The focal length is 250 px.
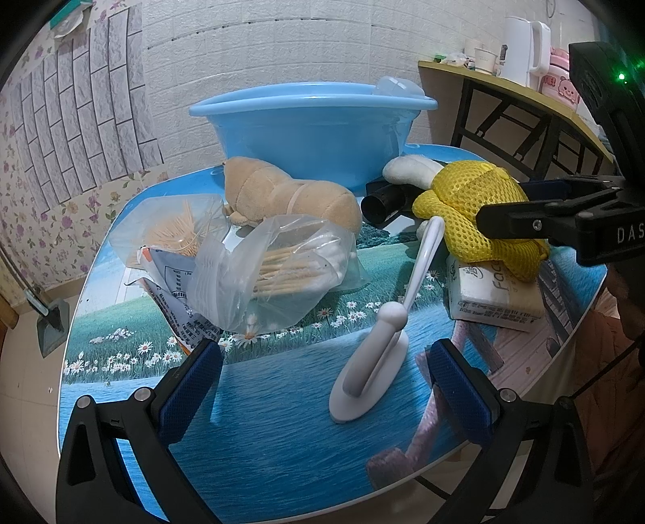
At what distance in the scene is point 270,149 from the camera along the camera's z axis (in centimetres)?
17.4

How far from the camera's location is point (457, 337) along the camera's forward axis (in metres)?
0.119

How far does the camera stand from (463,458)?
0.073 m

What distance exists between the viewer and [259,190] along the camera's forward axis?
0.151 metres

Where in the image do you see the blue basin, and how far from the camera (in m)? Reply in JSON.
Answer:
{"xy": [314, 129], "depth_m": 0.156}

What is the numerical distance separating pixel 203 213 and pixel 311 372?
131 mm

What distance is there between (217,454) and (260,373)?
0.153 feet

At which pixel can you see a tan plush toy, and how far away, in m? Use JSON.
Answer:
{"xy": [290, 197], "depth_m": 0.136}

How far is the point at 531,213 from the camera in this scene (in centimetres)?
8.5

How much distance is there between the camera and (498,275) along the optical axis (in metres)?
0.119

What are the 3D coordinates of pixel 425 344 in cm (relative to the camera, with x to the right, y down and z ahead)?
(5.3, 3.9, 11.8)

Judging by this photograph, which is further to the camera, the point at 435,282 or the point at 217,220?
the point at 217,220

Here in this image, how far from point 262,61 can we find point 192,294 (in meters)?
0.746

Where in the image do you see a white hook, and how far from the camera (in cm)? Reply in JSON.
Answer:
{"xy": [375, 354], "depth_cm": 7.7}

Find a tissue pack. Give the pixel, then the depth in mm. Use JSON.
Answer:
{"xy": [492, 298], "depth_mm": 111}

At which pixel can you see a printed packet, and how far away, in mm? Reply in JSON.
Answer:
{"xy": [181, 306], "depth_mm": 104}

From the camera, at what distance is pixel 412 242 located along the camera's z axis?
175mm

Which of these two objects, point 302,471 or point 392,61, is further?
point 392,61

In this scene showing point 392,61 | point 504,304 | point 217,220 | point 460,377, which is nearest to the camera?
point 460,377

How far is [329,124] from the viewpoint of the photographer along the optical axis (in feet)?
0.501

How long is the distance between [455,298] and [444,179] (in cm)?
7.6

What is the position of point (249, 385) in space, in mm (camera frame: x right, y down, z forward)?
(-35, 54, 103)

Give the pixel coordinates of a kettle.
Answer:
(520, 44)
